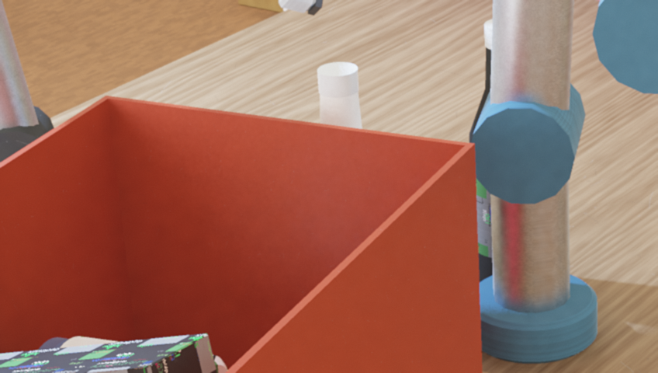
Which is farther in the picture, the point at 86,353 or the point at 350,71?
the point at 350,71

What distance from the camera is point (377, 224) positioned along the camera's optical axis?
1.35 m

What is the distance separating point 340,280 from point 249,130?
26.8 cm

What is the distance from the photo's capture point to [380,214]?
1341 mm

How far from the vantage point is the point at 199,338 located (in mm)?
1090

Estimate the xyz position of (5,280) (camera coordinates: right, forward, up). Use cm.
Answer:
(-22.7, 132.5, -6.6)

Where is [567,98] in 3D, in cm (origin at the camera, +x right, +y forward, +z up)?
(17.7, 140.1, 6.5)

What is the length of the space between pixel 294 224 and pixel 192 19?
9.499 ft

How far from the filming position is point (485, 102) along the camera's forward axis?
1498 millimetres

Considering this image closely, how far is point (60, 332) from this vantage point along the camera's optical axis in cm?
139.6

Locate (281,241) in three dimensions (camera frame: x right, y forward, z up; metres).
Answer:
(-0.035, 1.391, -0.040)

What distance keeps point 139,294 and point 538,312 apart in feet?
1.02

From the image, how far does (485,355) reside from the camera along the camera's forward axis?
4.819 feet

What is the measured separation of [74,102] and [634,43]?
2751 mm

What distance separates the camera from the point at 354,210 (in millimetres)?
1350

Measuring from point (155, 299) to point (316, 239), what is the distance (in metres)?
0.16

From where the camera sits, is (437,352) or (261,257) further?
(261,257)

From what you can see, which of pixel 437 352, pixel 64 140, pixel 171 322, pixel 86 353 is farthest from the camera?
pixel 171 322

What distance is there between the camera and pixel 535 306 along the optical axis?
1.45 m

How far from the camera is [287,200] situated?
54.09 inches

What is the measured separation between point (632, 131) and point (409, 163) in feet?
1.98

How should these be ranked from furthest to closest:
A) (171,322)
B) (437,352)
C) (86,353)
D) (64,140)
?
(171,322) > (64,140) > (437,352) > (86,353)

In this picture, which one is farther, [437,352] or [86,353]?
[437,352]
